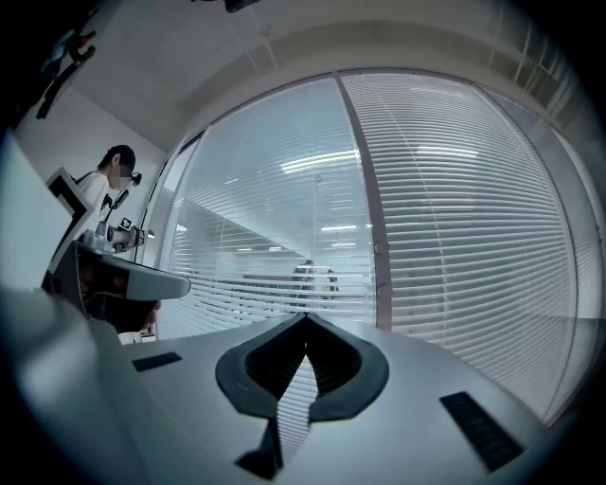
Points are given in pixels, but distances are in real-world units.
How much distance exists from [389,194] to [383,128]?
0.271 metres

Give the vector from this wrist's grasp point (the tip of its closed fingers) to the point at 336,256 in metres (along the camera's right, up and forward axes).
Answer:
(0.087, 0.015, 0.232)

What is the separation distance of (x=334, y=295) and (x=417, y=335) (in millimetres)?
212

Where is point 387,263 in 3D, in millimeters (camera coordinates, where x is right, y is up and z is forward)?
(185, -51, 285)

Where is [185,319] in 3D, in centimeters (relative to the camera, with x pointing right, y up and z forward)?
(-49.1, -32.9, 44.7)

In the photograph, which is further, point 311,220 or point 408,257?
point 311,220

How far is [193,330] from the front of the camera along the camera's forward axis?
0.419m

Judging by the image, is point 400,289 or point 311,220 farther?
point 311,220

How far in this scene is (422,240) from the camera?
0.897ft

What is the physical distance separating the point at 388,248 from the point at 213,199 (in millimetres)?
649

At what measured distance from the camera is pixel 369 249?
31.3 centimetres

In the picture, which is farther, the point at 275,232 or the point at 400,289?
the point at 275,232

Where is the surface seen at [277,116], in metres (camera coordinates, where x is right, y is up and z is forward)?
(-0.122, 0.588, 0.551)

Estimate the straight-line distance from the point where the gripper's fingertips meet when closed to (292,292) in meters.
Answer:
0.258

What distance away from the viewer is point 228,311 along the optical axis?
39.2 centimetres

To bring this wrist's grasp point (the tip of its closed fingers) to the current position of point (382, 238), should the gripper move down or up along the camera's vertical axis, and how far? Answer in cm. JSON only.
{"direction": "up", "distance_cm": 5.8}

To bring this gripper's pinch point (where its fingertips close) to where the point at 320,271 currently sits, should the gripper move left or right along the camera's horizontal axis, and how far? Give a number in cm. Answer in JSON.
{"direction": "right", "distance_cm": 4.8}

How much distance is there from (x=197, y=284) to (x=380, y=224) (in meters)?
0.637

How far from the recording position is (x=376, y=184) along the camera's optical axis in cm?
33.3

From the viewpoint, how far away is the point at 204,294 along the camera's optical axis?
0.440 m

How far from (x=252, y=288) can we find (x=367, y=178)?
0.442m

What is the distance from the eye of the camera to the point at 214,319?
1.317 ft

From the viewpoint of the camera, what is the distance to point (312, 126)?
1.530 ft

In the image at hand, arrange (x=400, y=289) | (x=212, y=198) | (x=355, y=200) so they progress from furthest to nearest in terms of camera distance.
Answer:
(x=212, y=198), (x=355, y=200), (x=400, y=289)

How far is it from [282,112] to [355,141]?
0.438 metres

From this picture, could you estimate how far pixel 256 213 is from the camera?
44.4 cm

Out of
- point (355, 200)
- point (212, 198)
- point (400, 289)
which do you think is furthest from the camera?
point (212, 198)
